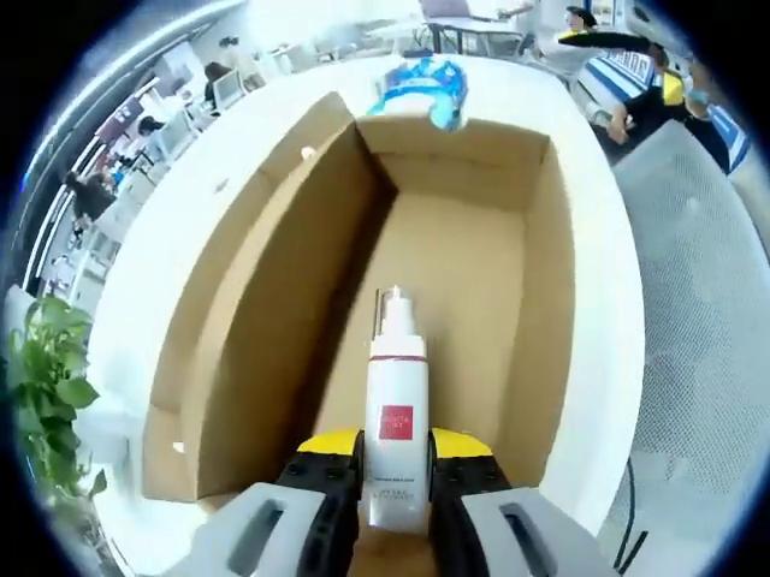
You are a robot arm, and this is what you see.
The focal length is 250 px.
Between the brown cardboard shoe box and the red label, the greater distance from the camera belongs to the brown cardboard shoe box.
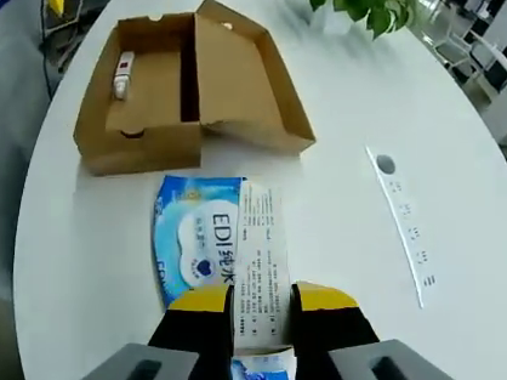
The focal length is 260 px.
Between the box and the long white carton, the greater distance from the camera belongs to the box.
